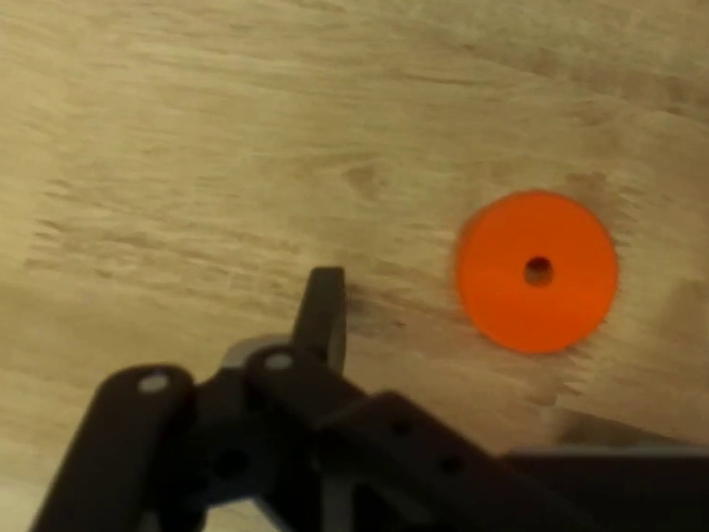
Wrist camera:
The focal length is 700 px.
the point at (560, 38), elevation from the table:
0 millimetres
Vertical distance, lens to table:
165 millimetres
